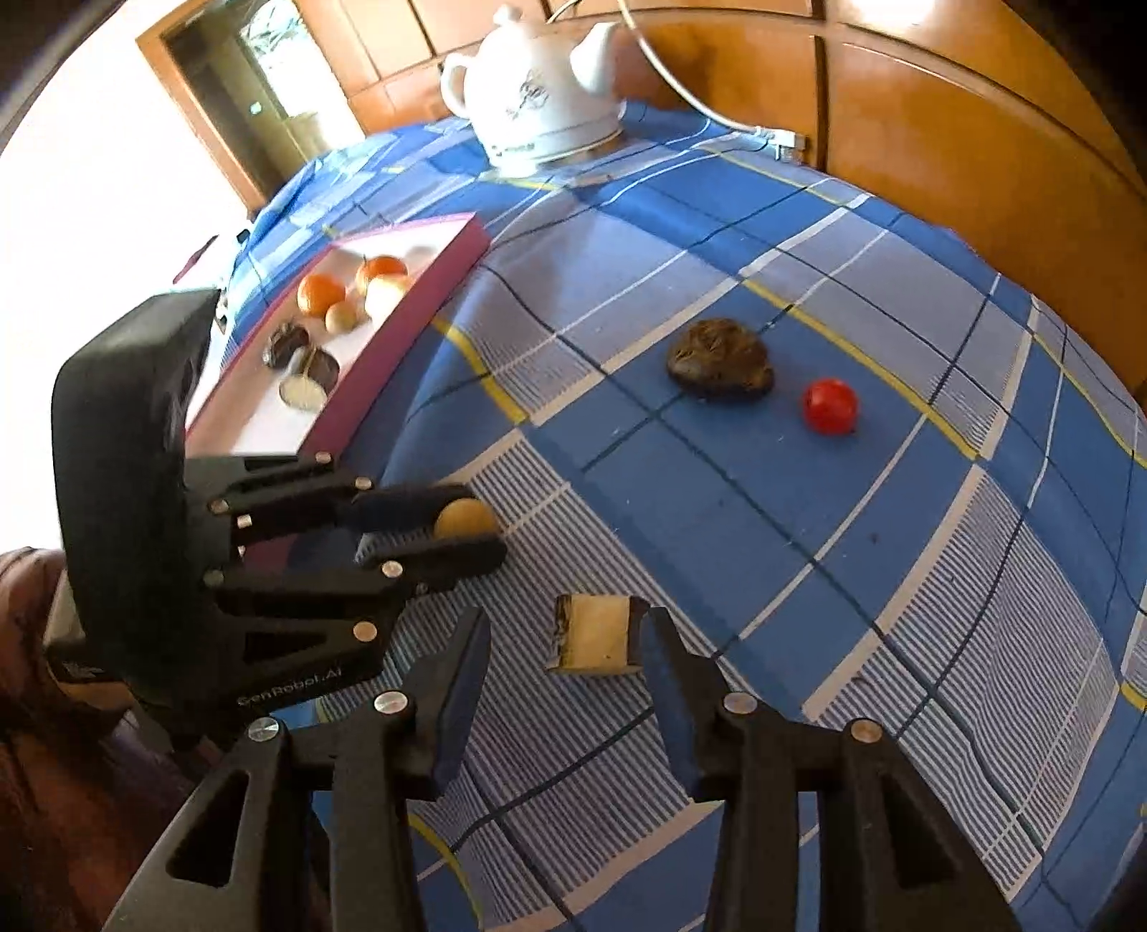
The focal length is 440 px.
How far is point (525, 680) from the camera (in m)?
0.159
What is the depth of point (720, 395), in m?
0.182
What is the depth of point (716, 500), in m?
0.174
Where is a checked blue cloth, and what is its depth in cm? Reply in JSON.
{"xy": [754, 535], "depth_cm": 16.4}
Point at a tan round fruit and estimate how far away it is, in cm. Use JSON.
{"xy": [467, 515], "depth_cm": 17.3}
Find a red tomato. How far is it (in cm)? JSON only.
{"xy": [830, 402], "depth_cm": 16.1}
